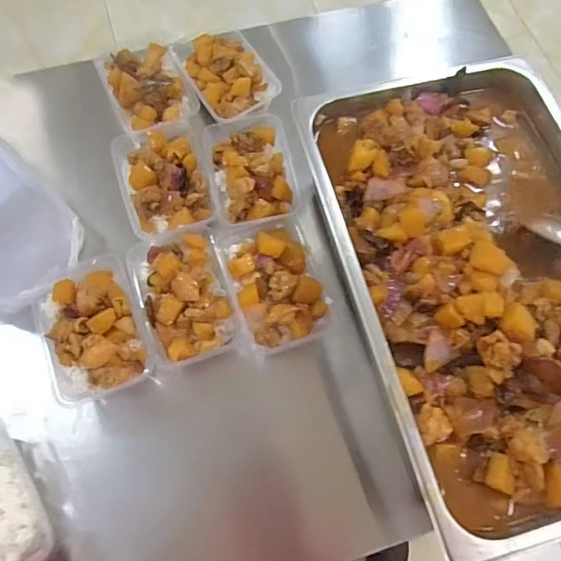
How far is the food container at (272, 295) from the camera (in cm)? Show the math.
Opposite edges: (250, 226), (300, 345)
True size ~ 16.3 cm
Size in pixels = sqrt((300 - 250)**2 + (345 - 226)**2) = 129 px
Focal length ~ 480 px
Distance from the camera = focal length * true size / size in pixels = 480 * 16.3 / 129 = 60.7 cm
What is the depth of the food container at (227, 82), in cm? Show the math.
Opposite edges: (206, 34), (253, 112)
True size ~ 13.7 cm
Size in pixels = sqrt((253 - 206)**2 + (112 - 34)**2) = 91 px
Distance from the camera = focal length * true size / size in pixels = 480 * 13.7 / 91 = 72.3 cm
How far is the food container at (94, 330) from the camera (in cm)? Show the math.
Opposite edges: (76, 264), (111, 394)
True size ~ 16.2 cm
Size in pixels = sqrt((111 - 76)**2 + (394 - 264)**2) = 135 px
Distance from the camera = focal length * true size / size in pixels = 480 * 16.2 / 135 = 57.6 cm
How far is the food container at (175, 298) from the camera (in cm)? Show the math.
Opposite edges: (163, 239), (202, 360)
True size ~ 16.0 cm
Size in pixels = sqrt((202 - 163)**2 + (360 - 239)**2) = 127 px
Distance from the camera = focal length * true size / size in pixels = 480 * 16.0 / 127 = 60.5 cm
